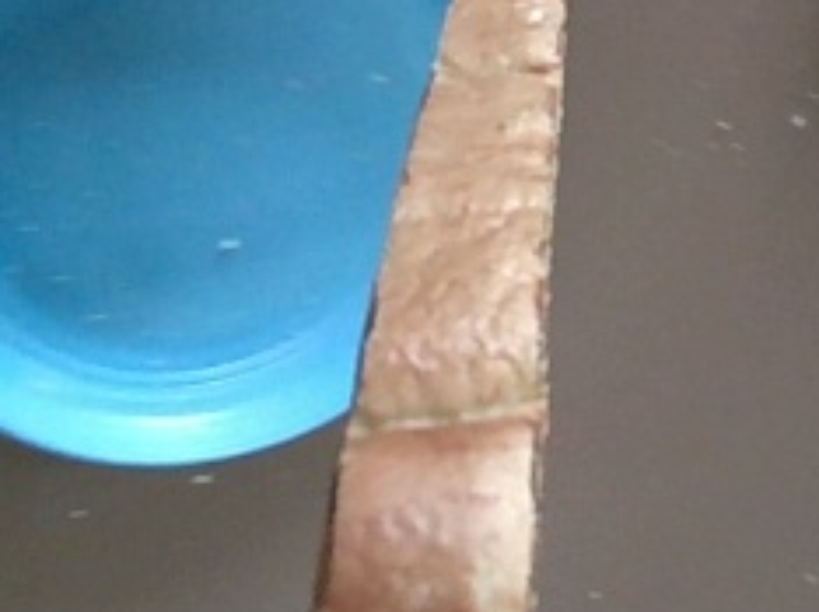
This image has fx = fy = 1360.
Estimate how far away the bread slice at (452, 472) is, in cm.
12.5
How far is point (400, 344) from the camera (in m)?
0.133
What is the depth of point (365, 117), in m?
0.447
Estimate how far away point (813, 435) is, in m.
0.626
